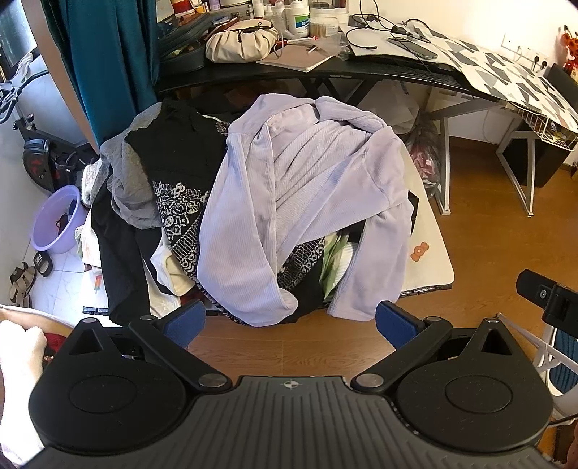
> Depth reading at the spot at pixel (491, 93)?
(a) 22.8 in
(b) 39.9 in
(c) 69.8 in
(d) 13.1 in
a
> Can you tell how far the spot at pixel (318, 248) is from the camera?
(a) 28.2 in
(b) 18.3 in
b
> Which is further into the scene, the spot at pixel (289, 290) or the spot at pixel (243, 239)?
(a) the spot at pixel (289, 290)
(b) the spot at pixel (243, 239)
a
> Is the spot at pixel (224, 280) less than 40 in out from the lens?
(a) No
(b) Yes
b
